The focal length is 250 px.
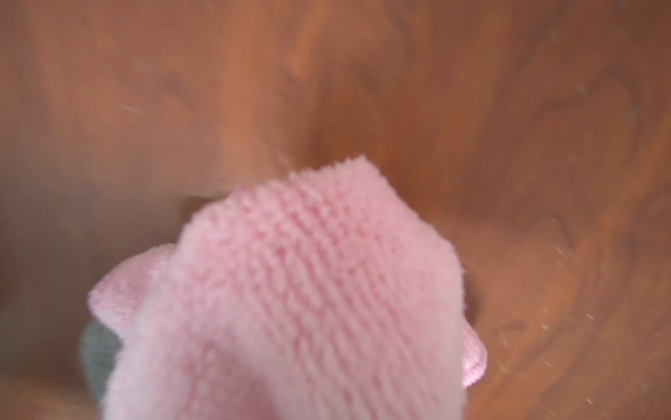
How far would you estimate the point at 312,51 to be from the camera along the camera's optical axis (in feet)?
0.276

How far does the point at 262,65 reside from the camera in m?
0.087

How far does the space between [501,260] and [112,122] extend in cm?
16.2

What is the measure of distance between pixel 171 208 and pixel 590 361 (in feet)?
0.667

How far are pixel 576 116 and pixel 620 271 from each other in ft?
0.216

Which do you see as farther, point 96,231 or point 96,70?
point 96,231

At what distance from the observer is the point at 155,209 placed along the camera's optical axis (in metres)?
0.109

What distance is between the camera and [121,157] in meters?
0.102

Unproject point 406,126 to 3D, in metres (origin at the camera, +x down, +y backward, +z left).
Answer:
(-0.027, -0.090, -0.025)

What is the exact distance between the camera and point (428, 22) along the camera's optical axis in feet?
0.259

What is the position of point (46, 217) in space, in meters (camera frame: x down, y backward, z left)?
(0.003, -0.114, 0.130)

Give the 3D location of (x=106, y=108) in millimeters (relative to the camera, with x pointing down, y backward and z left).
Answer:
(-35, -95, 86)

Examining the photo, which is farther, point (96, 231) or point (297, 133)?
point (96, 231)

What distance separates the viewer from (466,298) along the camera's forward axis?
4.40 inches

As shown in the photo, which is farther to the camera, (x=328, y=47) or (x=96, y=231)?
(x=96, y=231)

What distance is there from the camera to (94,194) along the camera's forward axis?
0.355ft

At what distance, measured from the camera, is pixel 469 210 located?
0.098m

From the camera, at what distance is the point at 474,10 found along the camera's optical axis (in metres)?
0.077

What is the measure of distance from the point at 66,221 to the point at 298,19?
12.9cm

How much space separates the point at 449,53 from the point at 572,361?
0.471 feet

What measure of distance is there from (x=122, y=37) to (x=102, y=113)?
0.090ft
